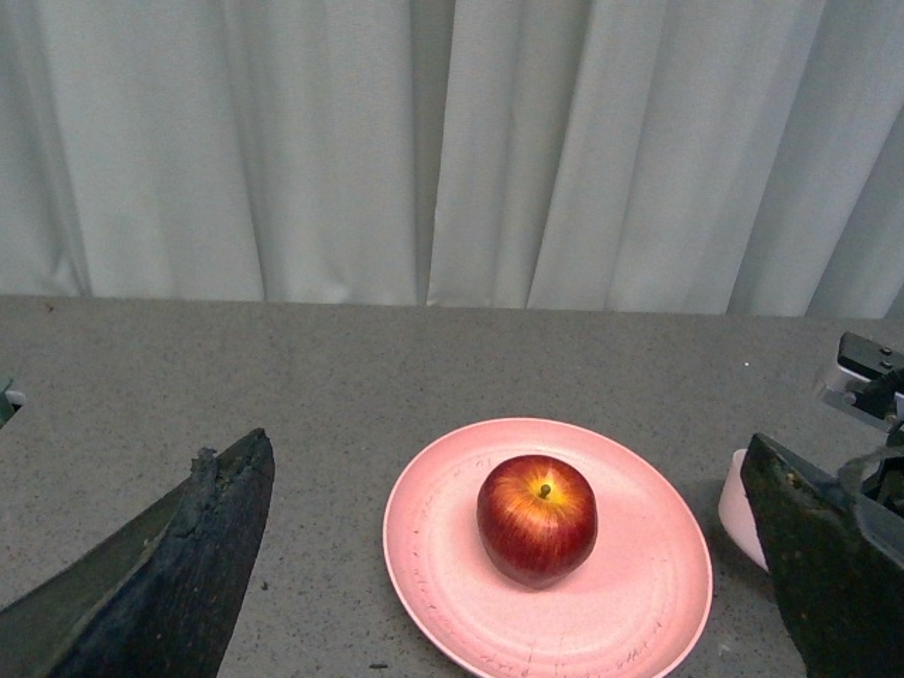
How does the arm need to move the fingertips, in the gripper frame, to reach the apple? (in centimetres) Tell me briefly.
That's 4.4 centimetres to the right, 20.1 centimetres down and 17.2 centimetres forward.
